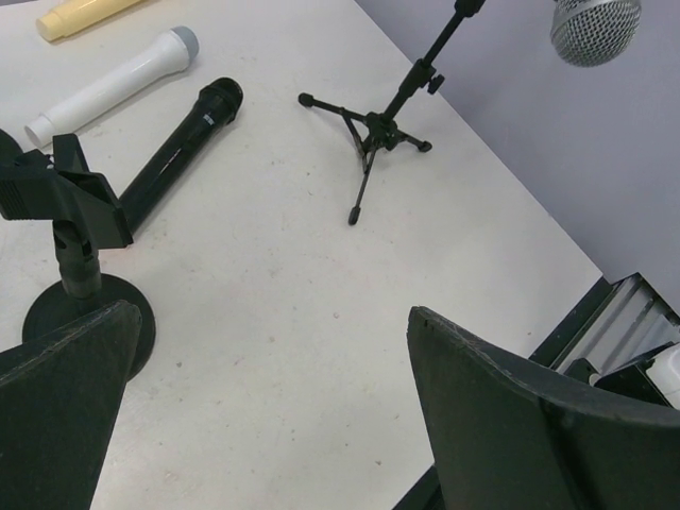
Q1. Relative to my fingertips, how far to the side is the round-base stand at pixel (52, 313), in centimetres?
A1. left 19.9 centimetres

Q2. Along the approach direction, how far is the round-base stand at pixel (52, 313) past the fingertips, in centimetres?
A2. around 13.1 centimetres

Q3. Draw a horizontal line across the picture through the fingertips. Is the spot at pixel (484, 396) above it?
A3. no

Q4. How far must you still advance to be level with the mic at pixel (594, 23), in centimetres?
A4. around 25.8 centimetres

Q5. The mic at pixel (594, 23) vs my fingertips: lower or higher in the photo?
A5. higher

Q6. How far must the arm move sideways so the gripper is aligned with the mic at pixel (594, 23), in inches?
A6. right 8.8 inches

